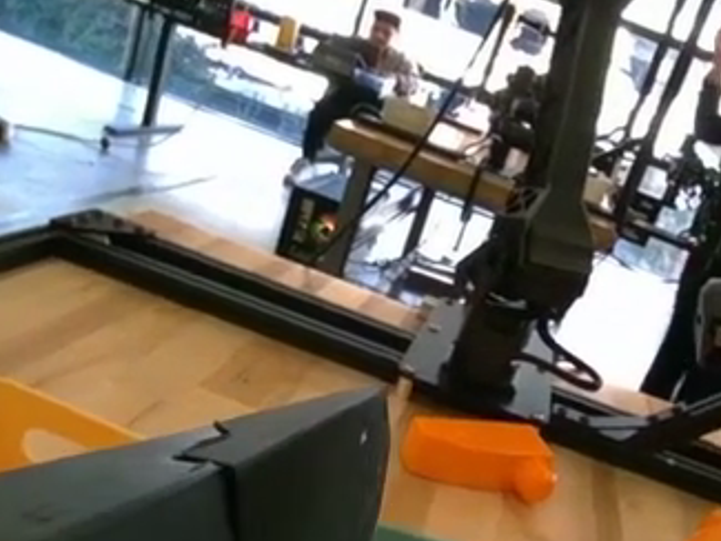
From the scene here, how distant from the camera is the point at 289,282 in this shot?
727 mm

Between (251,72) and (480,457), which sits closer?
(480,457)

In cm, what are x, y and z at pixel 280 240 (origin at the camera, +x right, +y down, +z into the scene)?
(-27.2, -10.6, 267.9)

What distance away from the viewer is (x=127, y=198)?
3.279 metres

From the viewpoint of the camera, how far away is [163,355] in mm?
537

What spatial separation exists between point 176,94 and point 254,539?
454.2 centimetres

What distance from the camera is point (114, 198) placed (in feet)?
10.577

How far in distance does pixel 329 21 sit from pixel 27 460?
3.946 metres

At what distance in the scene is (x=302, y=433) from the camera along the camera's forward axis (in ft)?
0.265

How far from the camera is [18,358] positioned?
0.486 meters

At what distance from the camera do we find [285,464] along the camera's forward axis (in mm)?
74

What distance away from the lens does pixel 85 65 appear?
4469 mm

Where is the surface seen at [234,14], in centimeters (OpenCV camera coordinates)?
(-63.7, -134.1, 396.2)

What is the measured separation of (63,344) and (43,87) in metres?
4.323

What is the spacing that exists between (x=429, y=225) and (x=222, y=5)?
1.807 m

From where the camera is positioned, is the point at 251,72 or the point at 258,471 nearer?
the point at 258,471

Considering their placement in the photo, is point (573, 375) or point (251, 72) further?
point (251, 72)
